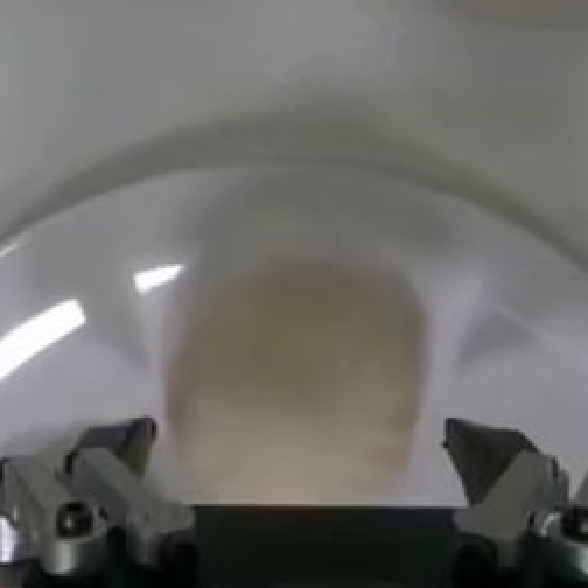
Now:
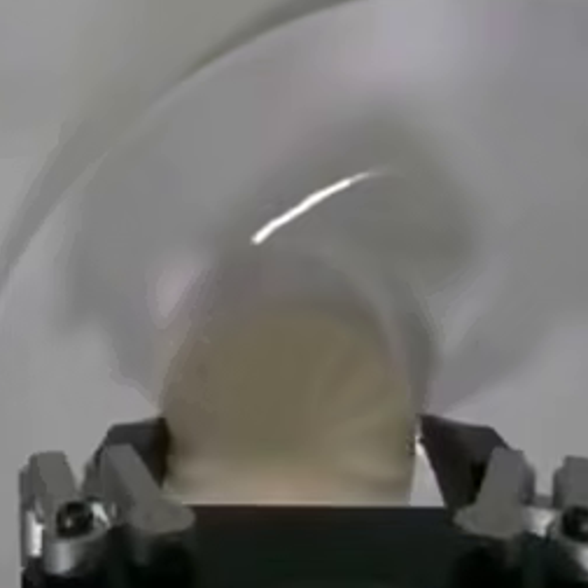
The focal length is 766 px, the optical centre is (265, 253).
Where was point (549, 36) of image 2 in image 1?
[278, 204]
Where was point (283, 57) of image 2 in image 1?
[34, 254]
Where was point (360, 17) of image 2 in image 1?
[101, 210]
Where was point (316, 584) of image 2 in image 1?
on the gripper
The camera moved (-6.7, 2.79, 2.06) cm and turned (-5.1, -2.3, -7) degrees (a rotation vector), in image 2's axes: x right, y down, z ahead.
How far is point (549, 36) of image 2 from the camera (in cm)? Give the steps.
Same point in image 1: (278, 204)
Lens distortion: small
Without the rotation = (278, 204) rotated by (5.1, 2.3, 7) degrees = (319, 139)
Parallax in x = 319 − 549 = -230 px
Pixels from centre = 319 − 265 = 54 px
Depth = (focal length × move right − pixels from centre × move ahead) / parallax = (766 × (-6.7) − 54 × 2.06) / (-230) = (-5132.2 − 111.24) / (-230) = -5243.44 / (-230) = 22.8 cm
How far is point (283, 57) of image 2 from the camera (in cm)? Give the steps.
Same point in image 1: (34, 254)
Lens distortion: small
Without the rotation = (34, 254) rotated by (5.1, 2.3, 7) degrees = (72, 160)
Parallax in x = 72 − 283 = -211 px
Pixels from centre = 72 − 265 = -193 px
Depth = (focal length × move right − pixels from centre × move ahead) / parallax = (766 × (-6.7) − (-193) × 2.06) / (-211) = (-5132.2 − (-397.58)) / (-211) = -4734.62 / (-211) = 22.4 cm
